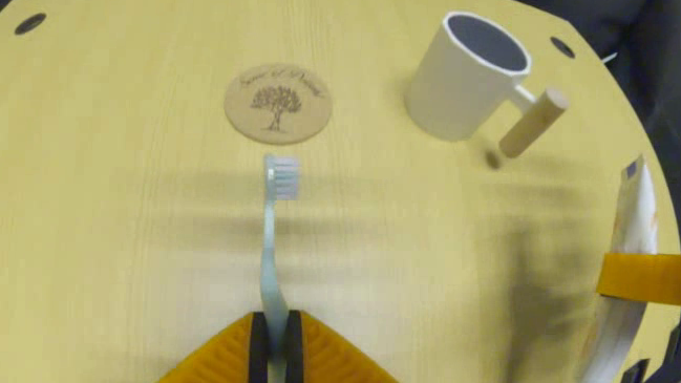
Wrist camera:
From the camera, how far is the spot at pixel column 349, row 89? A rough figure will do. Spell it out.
thirty centimetres
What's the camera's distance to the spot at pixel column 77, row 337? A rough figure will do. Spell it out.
sixteen centimetres
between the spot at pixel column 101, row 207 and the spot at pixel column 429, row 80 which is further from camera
the spot at pixel column 429, row 80
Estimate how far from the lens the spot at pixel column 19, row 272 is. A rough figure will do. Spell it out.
sixteen centimetres
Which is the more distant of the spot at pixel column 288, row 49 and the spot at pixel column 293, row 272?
the spot at pixel column 288, row 49
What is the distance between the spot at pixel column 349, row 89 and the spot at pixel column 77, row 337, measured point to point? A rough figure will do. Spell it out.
thirty-three centimetres
